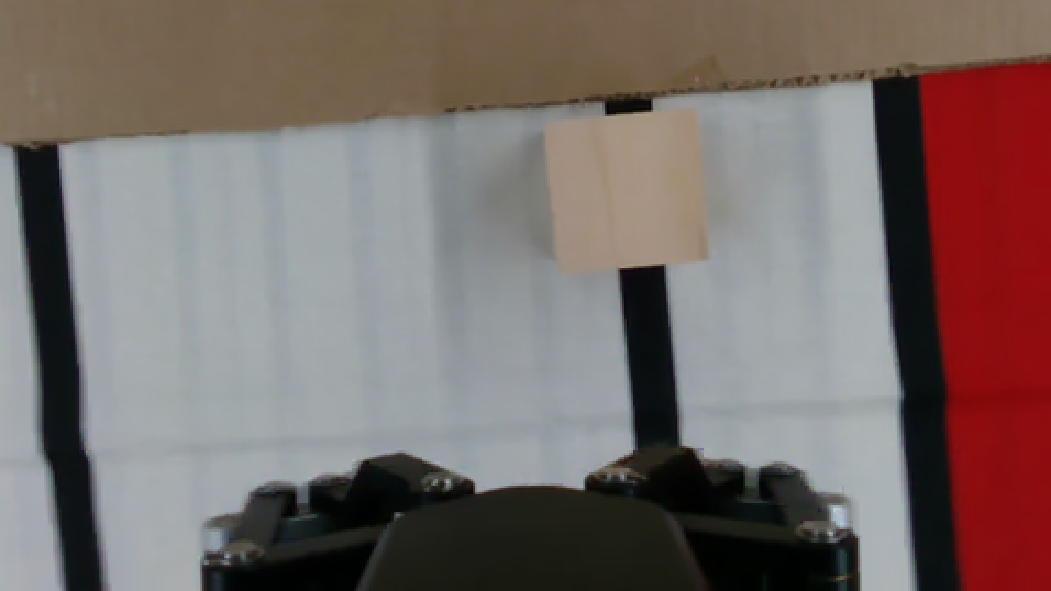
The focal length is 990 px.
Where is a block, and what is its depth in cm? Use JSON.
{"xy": [623, 159], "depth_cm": 38.9}
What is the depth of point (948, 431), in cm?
44.3
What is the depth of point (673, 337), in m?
0.444
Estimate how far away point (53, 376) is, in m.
0.448
